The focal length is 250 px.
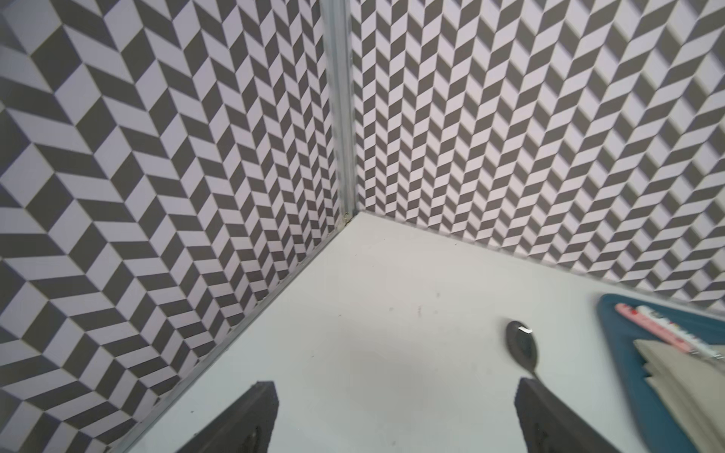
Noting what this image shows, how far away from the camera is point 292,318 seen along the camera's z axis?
0.332 meters

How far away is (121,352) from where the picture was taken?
25.9cm

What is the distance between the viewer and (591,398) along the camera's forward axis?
0.270 metres

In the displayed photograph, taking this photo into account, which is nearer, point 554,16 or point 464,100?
point 554,16

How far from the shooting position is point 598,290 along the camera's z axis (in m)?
0.388

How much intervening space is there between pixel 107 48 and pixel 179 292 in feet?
0.736

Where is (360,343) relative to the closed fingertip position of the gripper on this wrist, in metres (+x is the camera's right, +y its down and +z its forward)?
(-0.023, 0.070, 0.212)

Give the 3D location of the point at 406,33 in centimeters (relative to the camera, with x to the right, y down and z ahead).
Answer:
(3.9, -27.7, 36.6)

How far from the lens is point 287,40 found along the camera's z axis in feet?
1.139

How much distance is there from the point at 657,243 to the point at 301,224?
56.1 centimetres

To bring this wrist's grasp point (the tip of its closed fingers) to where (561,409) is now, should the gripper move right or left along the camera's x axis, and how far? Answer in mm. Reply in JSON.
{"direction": "right", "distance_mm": 48}

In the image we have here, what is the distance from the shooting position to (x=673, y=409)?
25.9cm

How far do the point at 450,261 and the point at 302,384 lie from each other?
0.897ft

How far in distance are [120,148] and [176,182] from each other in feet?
0.168

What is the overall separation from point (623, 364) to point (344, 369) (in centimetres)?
32.9

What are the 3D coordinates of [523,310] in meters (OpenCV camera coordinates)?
(0.200, 0.094, 0.354)

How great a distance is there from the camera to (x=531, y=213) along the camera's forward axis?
42.1cm

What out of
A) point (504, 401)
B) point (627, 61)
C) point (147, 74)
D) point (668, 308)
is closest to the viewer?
point (147, 74)

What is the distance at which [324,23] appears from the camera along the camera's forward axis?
392 millimetres

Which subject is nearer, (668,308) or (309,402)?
(309,402)

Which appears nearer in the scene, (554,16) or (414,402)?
(414,402)

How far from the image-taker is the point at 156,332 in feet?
0.934

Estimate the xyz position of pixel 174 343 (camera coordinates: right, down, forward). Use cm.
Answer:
(-24.9, 12.0, 30.7)

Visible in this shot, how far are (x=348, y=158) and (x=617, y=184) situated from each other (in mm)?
424

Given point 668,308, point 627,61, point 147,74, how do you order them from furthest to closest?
point 668,308 > point 627,61 > point 147,74

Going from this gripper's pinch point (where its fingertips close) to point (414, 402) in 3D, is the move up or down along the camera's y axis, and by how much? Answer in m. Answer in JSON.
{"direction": "down", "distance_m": 0.109}

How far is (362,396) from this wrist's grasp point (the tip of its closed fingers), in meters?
0.199
